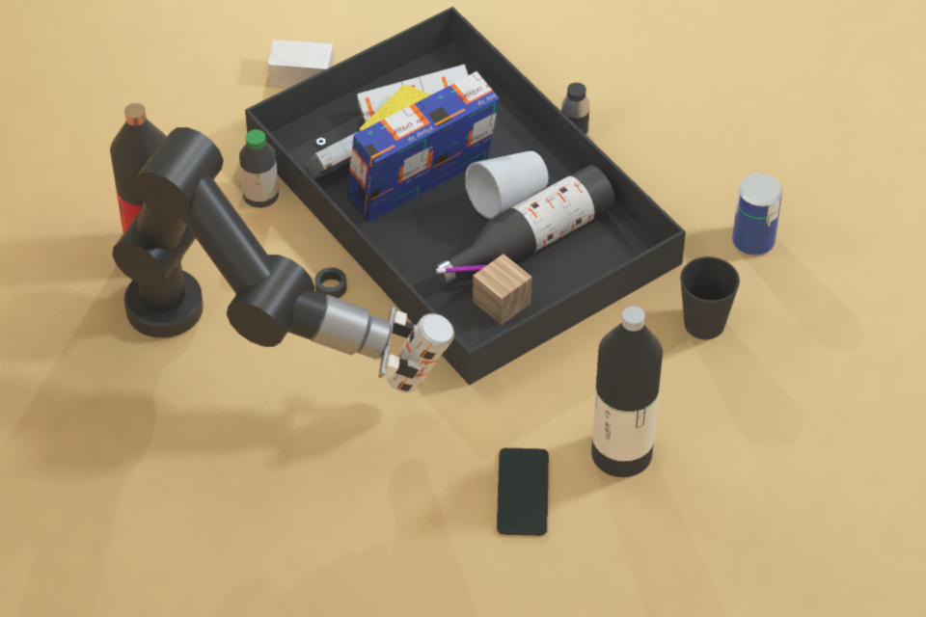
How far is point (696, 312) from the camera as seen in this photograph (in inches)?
141.96

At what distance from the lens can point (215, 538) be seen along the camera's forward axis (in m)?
3.434

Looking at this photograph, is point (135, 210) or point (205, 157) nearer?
point (205, 157)

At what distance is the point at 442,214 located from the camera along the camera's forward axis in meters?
3.814

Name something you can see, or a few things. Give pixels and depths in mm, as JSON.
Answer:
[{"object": "can", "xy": [422, 350], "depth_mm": 3433}, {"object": "box", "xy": [422, 146], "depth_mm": 3718}]

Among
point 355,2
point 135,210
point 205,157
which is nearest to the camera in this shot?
point 205,157

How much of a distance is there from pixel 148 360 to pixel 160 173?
0.377 meters

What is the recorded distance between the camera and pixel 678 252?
3.723m

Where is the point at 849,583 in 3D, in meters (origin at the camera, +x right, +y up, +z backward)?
(0.530, -0.378, -3.388)

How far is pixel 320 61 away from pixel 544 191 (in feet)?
1.523

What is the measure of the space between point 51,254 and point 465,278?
0.633 m

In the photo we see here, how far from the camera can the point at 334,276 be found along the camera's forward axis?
3.728 meters

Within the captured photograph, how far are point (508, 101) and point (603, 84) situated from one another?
0.159 m

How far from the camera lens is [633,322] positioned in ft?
10.762

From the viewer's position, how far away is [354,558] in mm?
3413

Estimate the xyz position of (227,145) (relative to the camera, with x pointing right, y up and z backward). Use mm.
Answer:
(-374, 259, -3911)

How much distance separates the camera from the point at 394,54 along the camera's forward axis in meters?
3.988

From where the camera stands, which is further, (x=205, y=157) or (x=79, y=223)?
(x=79, y=223)
